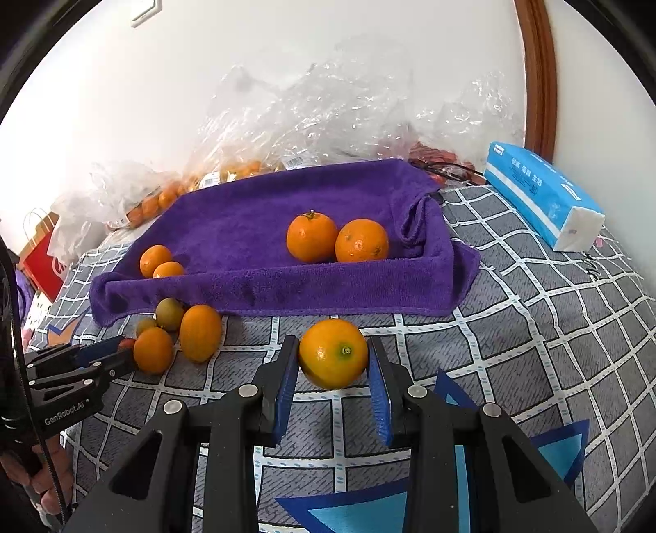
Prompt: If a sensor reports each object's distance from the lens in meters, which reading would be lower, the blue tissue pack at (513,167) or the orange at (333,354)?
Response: The orange.

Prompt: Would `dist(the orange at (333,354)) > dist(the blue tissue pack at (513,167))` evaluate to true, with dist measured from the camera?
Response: No.

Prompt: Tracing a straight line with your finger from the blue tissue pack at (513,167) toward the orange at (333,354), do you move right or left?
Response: Left.

